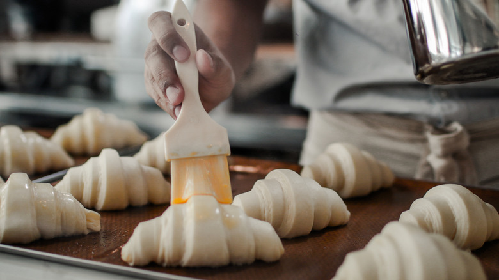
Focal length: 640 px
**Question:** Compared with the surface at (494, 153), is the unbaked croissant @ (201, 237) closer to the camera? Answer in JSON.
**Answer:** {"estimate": true}

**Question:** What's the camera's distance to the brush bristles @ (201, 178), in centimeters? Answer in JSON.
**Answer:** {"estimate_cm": 55.2}

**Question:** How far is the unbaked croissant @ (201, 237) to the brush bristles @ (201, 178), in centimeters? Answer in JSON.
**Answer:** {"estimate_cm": 8.0}

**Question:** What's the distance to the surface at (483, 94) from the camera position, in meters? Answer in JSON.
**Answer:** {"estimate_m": 0.727}

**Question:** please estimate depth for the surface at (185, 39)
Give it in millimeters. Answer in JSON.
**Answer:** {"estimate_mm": 554}

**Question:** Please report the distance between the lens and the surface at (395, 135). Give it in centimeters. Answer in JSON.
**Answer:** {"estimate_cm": 75.0}

